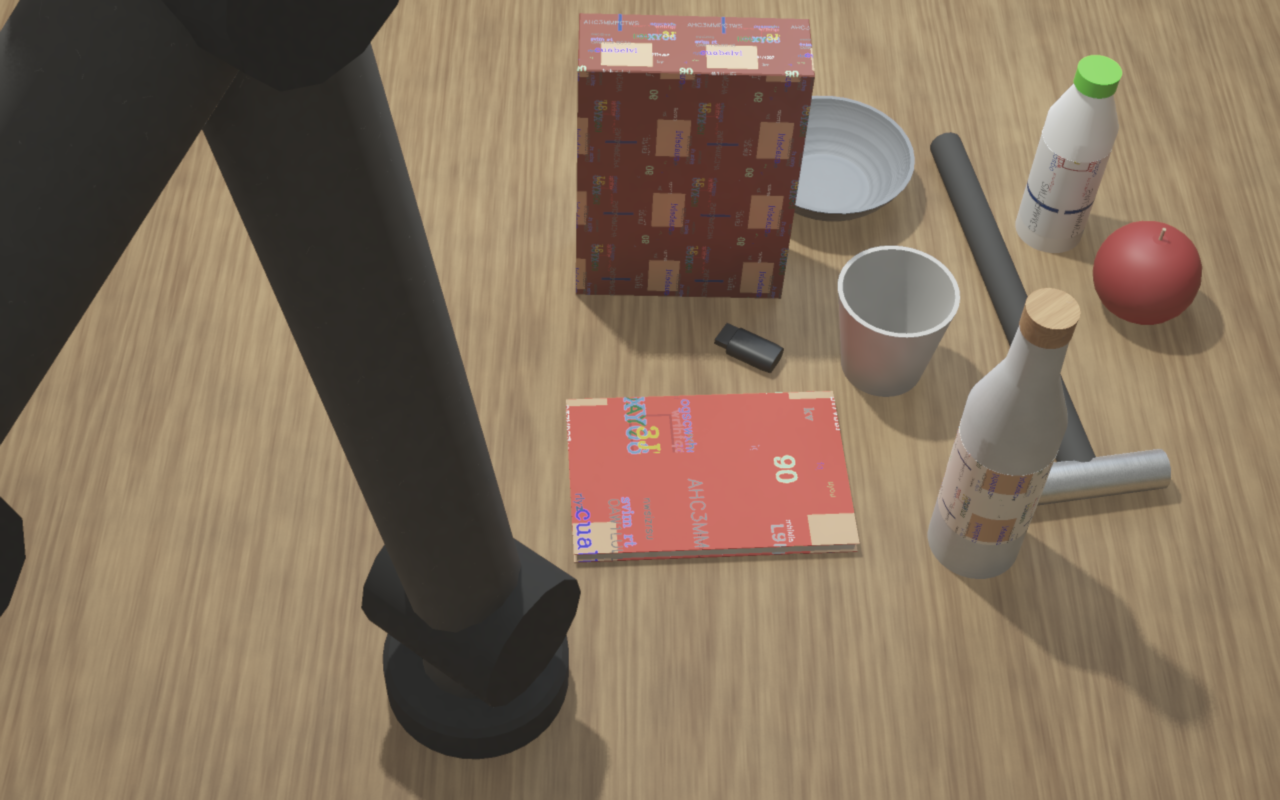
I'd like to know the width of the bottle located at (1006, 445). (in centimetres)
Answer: 6 centimeters
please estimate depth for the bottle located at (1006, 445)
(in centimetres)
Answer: 99 centimeters
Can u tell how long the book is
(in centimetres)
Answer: 18 centimeters
